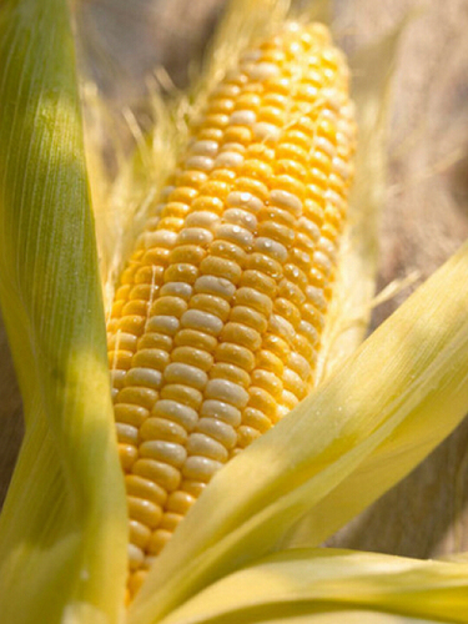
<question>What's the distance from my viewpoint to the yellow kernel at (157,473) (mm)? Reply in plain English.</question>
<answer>Relative to the camera, the yellow kernel at (157,473) sits at a depth of 240 mm.</answer>
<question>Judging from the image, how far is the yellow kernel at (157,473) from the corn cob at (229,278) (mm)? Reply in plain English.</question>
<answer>Measured in 3D, the distance from the yellow kernel at (157,473) to the corn cob at (229,278) is 47 mm.</answer>
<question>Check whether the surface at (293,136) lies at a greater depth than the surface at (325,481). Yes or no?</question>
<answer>yes</answer>
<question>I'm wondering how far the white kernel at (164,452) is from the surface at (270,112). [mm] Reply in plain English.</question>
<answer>The straight-line distance between the surface at (270,112) and the white kernel at (164,452) is 88 mm.</answer>
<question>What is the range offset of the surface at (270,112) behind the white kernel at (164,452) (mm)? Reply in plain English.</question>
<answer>Relative to the white kernel at (164,452), the surface at (270,112) is further back by 45 mm.</answer>
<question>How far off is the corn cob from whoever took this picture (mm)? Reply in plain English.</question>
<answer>The corn cob lies at roughly 264 mm from the camera.</answer>
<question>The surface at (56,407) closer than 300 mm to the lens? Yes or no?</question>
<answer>yes</answer>
